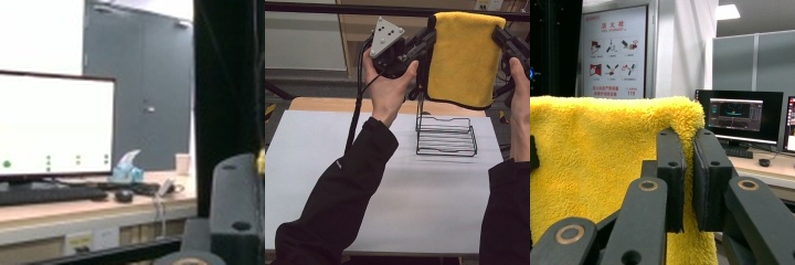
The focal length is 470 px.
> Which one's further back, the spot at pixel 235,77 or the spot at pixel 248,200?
The spot at pixel 235,77, I'd say.
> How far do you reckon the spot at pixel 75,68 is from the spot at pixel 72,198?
Estimated: 299 centimeters.
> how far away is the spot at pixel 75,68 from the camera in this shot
That's 445 centimeters.
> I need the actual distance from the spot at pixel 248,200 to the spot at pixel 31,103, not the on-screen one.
I get 161 centimeters.
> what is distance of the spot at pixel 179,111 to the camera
Looks like 535 centimeters.
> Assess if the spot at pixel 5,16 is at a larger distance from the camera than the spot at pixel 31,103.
Yes.
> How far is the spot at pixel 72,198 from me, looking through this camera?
Its depth is about 158 centimeters.
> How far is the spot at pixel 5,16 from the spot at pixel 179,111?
Close to 210 centimeters.
